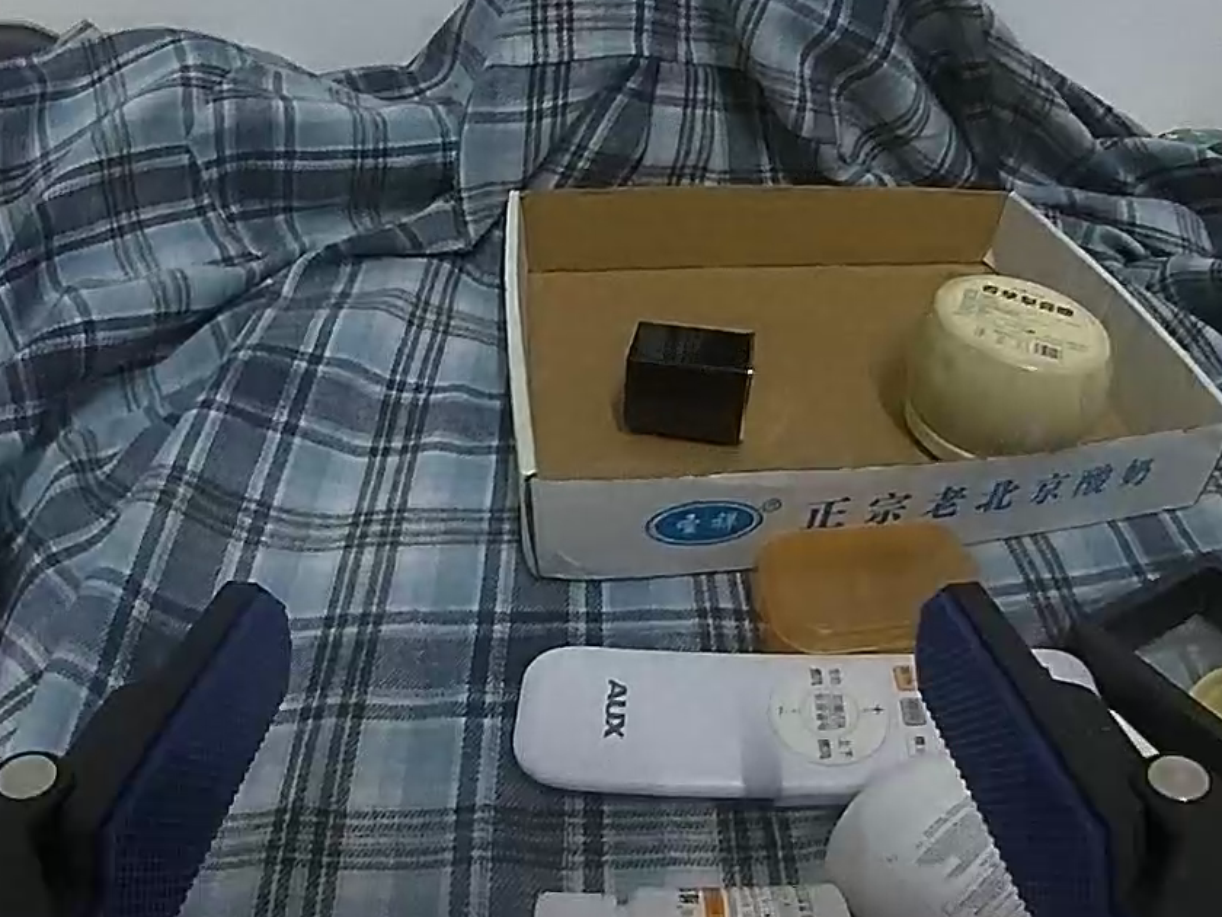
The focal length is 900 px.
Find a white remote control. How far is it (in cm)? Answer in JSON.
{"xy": [771, 727], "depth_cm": 18.9}
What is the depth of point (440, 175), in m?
0.40
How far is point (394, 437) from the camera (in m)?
0.30
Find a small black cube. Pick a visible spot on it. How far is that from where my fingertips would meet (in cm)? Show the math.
Where the fingertips would meet: at (605, 579), depth ≈ 13.1 cm
Small black cube: at (683, 379), depth ≈ 28.6 cm
Forward = object depth − fingertip depth = 28.6 − 13.1 = 15.5 cm
Right of the fingertips ≈ 2.5 cm
Down from the fingertips ≈ -2.4 cm
Straight-line distance = √(forward² + right² + down²) = √(15.5² + 2.5² + (-2.4)²) = 15.9 cm
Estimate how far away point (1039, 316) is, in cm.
28.6
